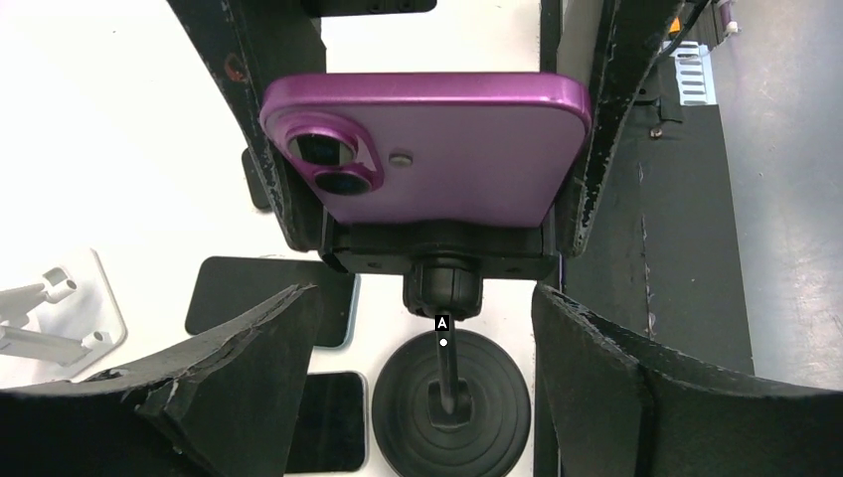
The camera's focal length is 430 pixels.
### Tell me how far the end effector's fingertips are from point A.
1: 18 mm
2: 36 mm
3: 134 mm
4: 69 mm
1

